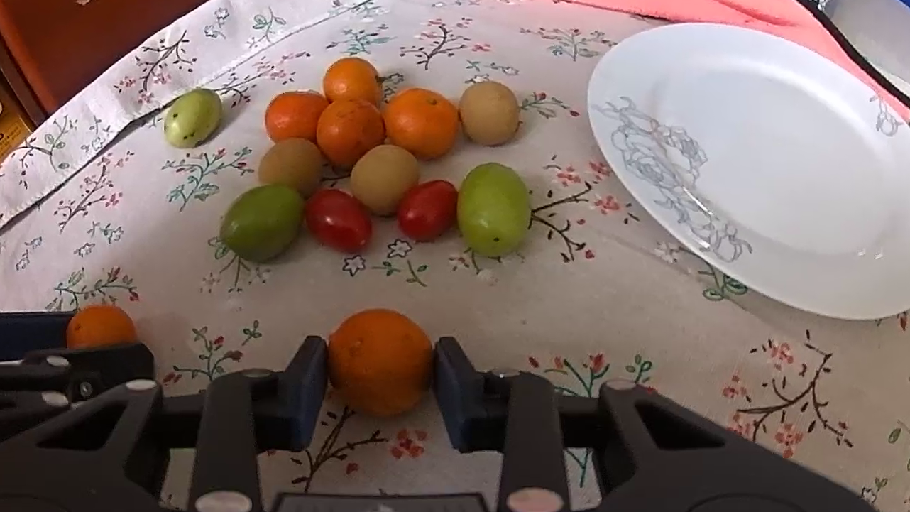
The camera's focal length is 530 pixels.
Tell me the distance between the camera and the green fruit at pixel (493, 204). I need it in inches. Answer in JSON.
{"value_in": 7.2}
Judging by the image, how wide do you think the green fruit at pixel (493, 204) is (inches)? Answer in JSON.
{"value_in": 1.0}
Between the green fruit at pixel (493, 204) and the white plate at pixel (762, 153), what's the distance (inches)? Answer in JSON.
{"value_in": 5.6}
Looking at this photo, what's the depth of the white plate (inches)? Answer in JSON.
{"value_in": 7.8}
